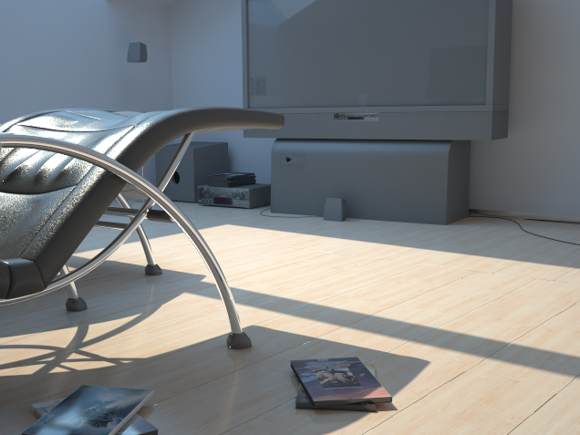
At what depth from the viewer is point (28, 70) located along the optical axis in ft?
17.9

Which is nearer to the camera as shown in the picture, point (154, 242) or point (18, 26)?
point (154, 242)

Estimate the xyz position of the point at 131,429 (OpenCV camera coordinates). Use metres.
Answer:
(-0.35, 0.47, 1.76)

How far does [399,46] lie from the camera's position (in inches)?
192

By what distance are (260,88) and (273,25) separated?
1.36ft

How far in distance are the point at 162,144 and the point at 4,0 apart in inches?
145

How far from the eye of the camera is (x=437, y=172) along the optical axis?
189 inches

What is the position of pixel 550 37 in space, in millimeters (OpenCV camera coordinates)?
(1496, -1035, 4800)

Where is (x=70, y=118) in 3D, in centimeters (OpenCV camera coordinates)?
(-68, -31, 249)

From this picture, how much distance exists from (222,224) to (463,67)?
1.66m

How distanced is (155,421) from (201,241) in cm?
57

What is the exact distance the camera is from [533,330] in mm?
2599

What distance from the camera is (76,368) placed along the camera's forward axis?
7.27ft

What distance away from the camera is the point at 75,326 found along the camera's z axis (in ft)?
8.66

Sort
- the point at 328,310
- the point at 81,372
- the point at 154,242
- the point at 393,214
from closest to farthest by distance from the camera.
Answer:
the point at 81,372, the point at 328,310, the point at 154,242, the point at 393,214

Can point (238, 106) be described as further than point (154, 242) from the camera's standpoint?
Yes

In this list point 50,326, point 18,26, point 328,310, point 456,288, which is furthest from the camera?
point 18,26

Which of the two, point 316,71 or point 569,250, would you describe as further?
point 316,71

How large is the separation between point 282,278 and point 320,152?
1942 mm

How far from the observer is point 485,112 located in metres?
4.65

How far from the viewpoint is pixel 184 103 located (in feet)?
21.4

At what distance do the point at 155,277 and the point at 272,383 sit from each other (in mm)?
1410

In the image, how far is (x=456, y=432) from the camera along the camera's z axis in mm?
1795
